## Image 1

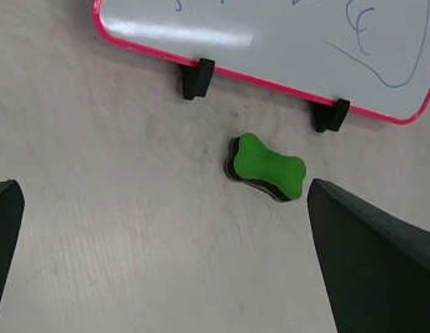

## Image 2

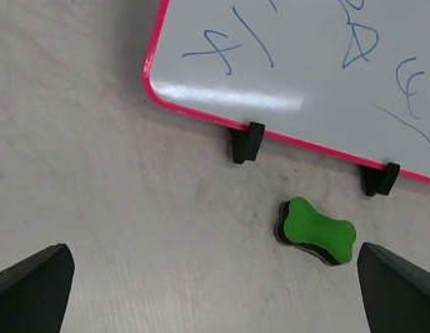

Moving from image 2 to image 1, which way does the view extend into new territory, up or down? down
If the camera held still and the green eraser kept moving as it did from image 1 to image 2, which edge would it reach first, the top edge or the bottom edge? the bottom edge
